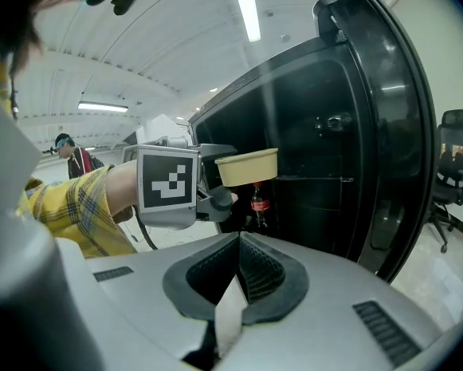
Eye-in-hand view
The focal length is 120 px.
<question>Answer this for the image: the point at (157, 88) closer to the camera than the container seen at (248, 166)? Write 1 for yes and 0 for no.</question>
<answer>0</answer>
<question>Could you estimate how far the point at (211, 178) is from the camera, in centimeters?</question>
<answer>~32.0 centimeters</answer>
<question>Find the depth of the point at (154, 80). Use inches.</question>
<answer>~70.9 inches</answer>
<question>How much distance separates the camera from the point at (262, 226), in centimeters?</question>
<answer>~37.9 centimeters</answer>
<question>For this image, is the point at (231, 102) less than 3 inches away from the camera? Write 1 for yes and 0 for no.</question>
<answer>0</answer>
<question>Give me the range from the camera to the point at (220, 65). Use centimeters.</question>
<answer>~182.0 centimeters</answer>
